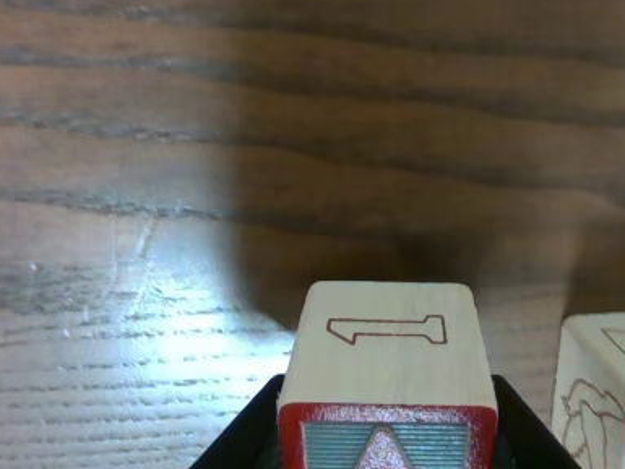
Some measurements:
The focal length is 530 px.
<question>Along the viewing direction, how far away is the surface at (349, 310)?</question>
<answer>8.7 centimetres.</answer>
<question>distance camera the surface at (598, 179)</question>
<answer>10.0 centimetres.</answer>
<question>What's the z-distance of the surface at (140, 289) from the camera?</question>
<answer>11.1 centimetres.</answer>
